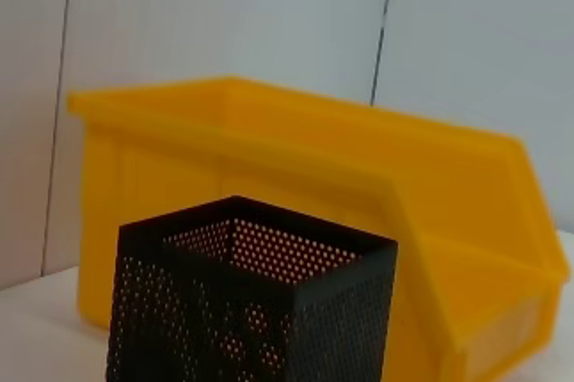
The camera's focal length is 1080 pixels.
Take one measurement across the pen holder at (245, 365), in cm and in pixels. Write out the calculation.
Real size ≈ 9.5 cm
Endpoints: (107, 353), (381, 378)
Size in the image = √((381 - 107)² + (378 - 353)²) = 275 px
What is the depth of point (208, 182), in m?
0.485
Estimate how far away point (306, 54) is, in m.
0.819
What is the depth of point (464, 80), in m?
0.882
